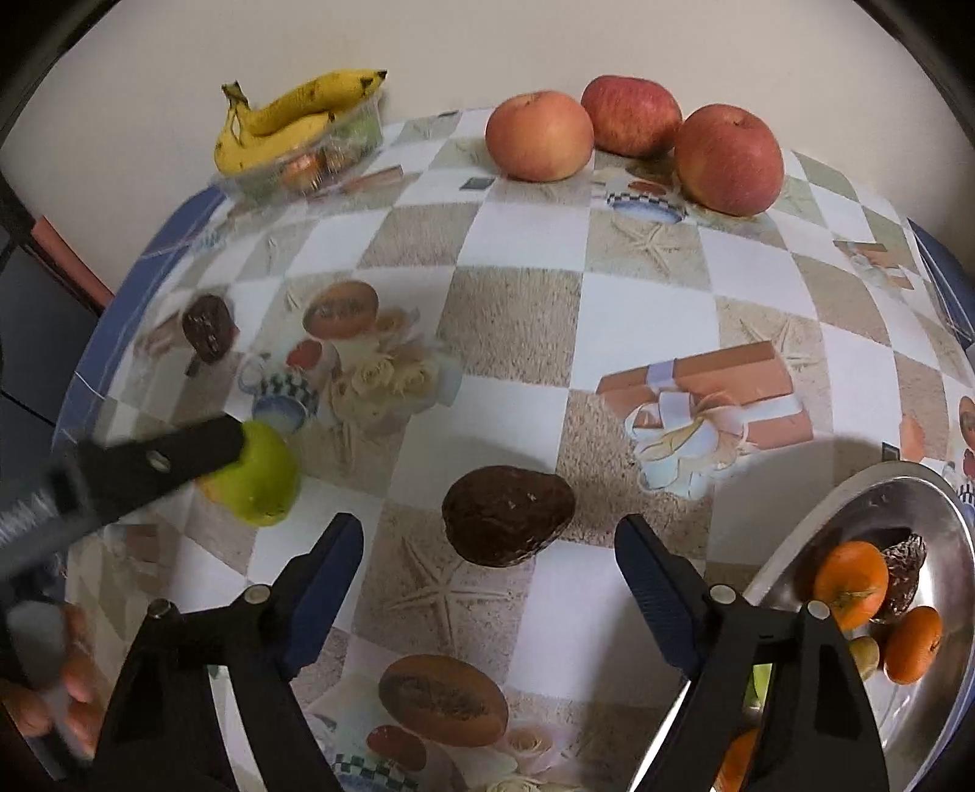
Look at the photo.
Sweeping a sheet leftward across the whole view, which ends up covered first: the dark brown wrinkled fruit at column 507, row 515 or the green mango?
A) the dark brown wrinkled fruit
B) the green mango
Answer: A) the dark brown wrinkled fruit
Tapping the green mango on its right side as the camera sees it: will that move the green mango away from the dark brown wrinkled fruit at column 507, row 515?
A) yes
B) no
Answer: A) yes
